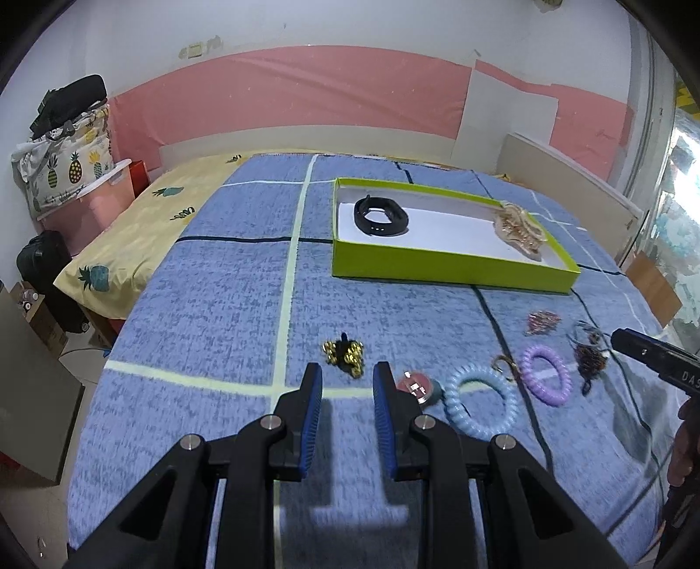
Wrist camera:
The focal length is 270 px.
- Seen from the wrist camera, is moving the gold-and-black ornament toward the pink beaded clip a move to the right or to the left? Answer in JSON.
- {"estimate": "right"}
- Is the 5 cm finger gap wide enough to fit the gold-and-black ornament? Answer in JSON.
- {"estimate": true}
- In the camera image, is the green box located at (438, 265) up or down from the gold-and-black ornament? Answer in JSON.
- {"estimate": "up"}
